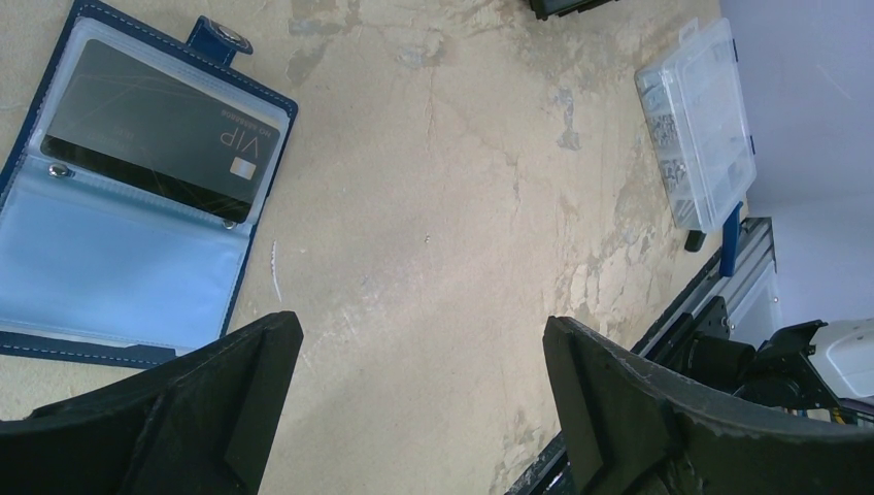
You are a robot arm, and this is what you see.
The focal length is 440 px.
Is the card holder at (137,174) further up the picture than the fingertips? Yes
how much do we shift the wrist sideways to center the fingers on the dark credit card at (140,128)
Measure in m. Left by 0.130m
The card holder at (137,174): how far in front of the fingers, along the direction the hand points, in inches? About 3.2in
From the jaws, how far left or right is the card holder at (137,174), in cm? Left by 13.3cm
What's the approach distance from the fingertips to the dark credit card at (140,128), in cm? About 9.5cm
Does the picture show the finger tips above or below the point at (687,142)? Below
